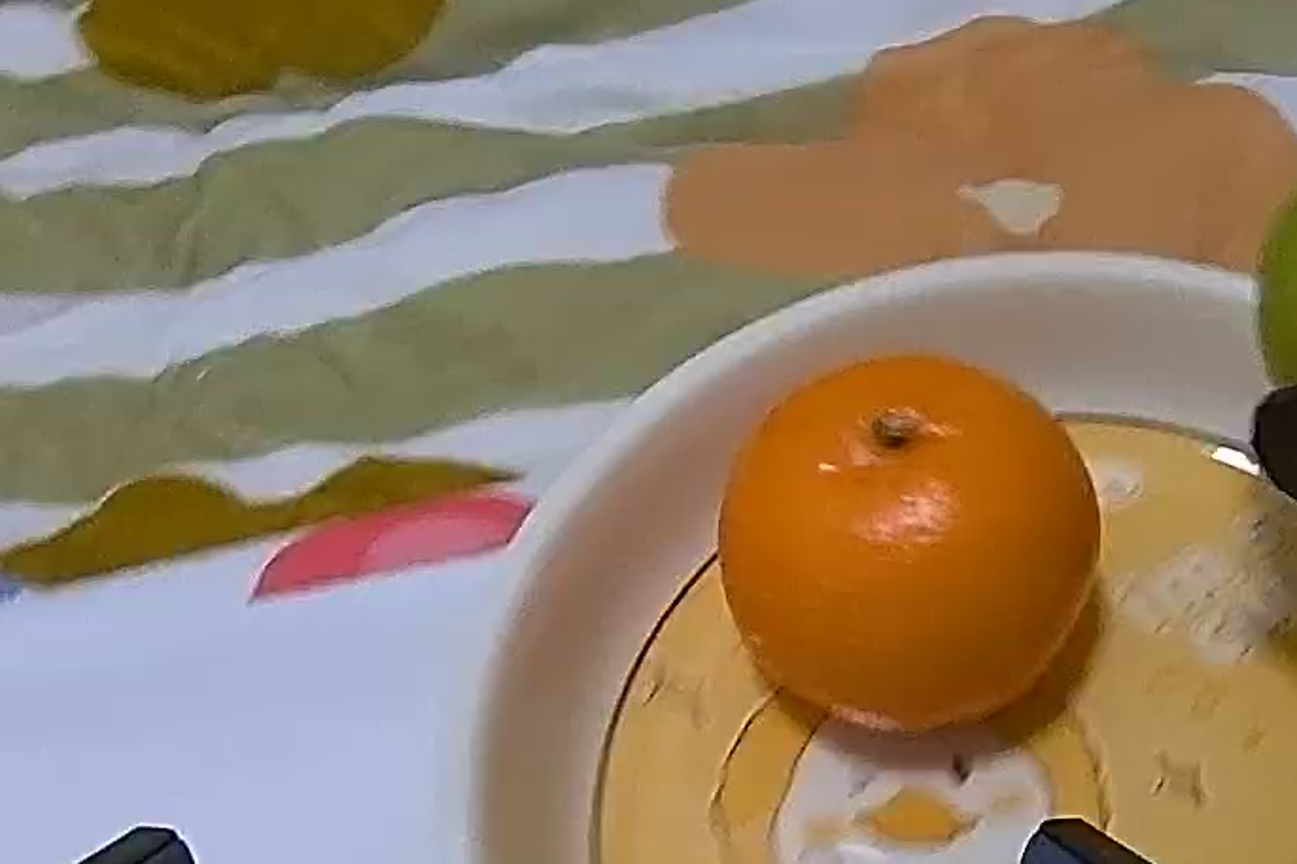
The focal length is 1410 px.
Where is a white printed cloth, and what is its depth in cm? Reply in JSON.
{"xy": [290, 726], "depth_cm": 26.4}
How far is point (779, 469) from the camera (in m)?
0.217
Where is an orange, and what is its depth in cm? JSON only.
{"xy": [908, 541], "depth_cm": 20.8}
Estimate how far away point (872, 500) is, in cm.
20.9
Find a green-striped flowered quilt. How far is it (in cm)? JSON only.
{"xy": [441, 65], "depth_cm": 71.3}
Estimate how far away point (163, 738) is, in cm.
26.8
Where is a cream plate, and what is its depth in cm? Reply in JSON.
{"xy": [573, 651], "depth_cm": 23.7}
